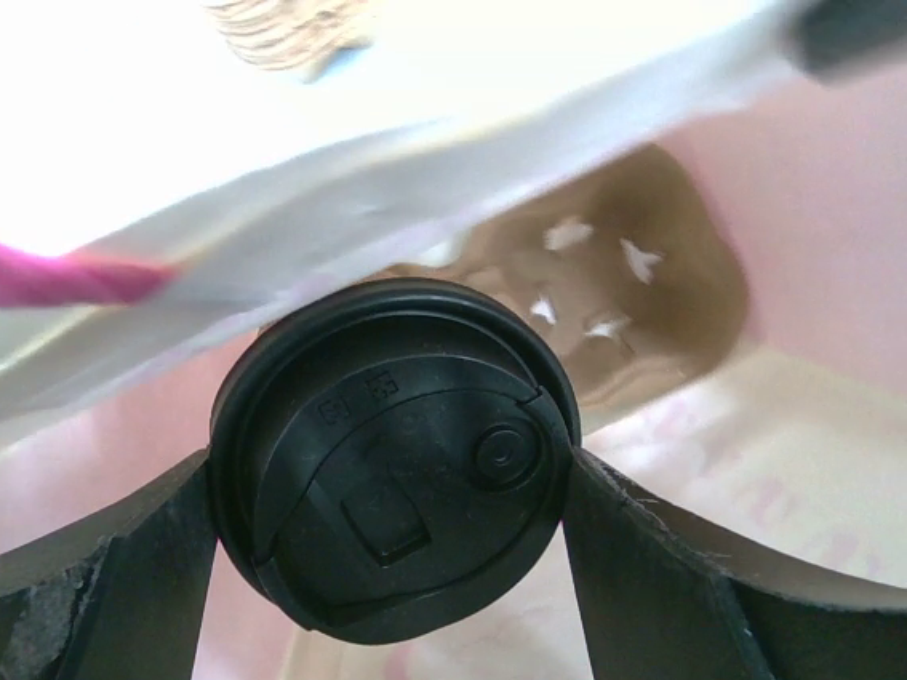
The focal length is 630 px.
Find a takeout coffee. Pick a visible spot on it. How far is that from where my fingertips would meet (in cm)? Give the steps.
Where the fingertips would meet: pixel (392, 463), depth ≈ 14.9 cm
Takeout coffee: pixel (411, 434), depth ≈ 13.3 cm
Forward = object depth − fingertip depth = 13.3 − 14.9 = -1.6 cm
Right of the fingertips ≈ 0.4 cm
Down from the fingertips ≈ -0.8 cm
Straight-line distance = √(forward² + right² + down²) = √((-1.6)² + 0.4² + (-0.8)²) = 1.8 cm
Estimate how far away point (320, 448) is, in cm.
12.8
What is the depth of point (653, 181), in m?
0.312
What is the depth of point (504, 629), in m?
0.301
